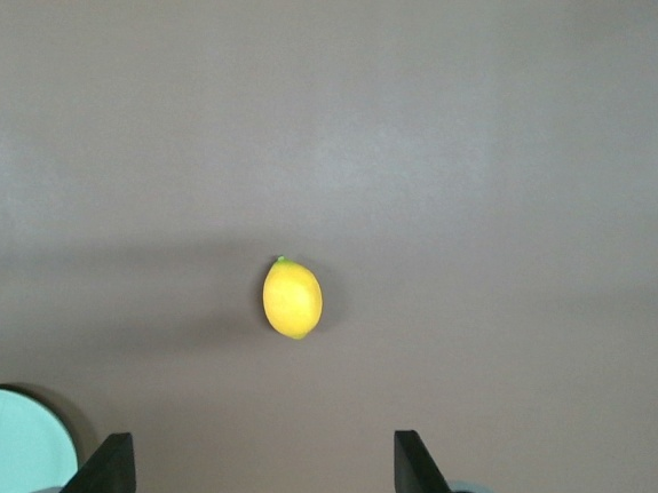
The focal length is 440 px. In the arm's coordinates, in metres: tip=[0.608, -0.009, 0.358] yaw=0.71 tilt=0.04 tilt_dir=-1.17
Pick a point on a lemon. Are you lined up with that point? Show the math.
Lemon: at (293, 294)
Going straight down, the gripper lands at: (284, 289)
Gap right in the image ≈ 0.009 m
Gap up in the image ≈ -0.005 m
Image right, in the arm's axes = (cos(yaw), sin(yaw)) = (cos(0.71), sin(0.71)) = (0.758, 0.652)
Image up, in the arm's axes = (-sin(yaw), cos(yaw)) = (-0.652, 0.758)
Move = gap right × image right + gap up × image up = 0.009 × (0.758, 0.652) + (-0.005) × (-0.652, 0.758) = (0.010, 0.002) m
New position = tip + move = (0.608, -0.009) + (0.010, 0.002) = (0.618, -0.007) m
Length of the move = √(0.010² + 0.002²) = 0.010 m
Lined up (within 0.02 m)? 0.010 < 0.02, so yes
